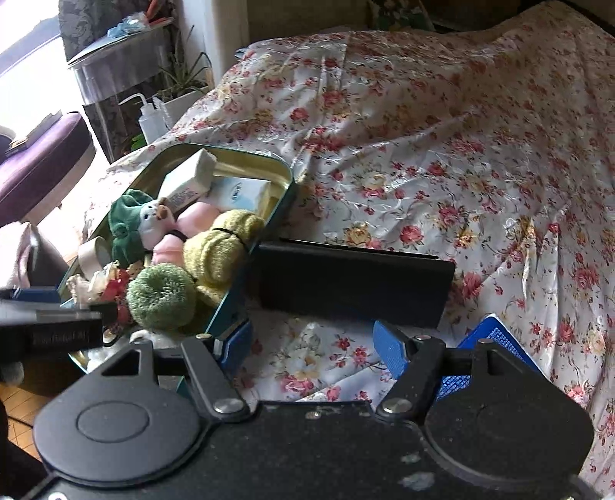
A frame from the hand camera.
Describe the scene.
A black gripper with blue fingertips reaches over a bed or similar surface covered in floral fabric. On the fabric are a tray full of soft toys, pom-poms and small boxes, a long black object and a blue patterned card. A plant, a white bottle and a purple cushioned seat are in the background near a bright window.
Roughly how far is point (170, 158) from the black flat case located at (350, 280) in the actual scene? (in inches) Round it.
12
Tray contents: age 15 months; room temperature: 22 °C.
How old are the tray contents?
15 months
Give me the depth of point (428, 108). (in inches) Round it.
15
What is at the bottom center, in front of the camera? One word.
Gripper
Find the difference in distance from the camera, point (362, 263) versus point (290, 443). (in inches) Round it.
7
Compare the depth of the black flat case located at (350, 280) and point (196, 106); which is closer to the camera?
black flat case located at (350, 280)
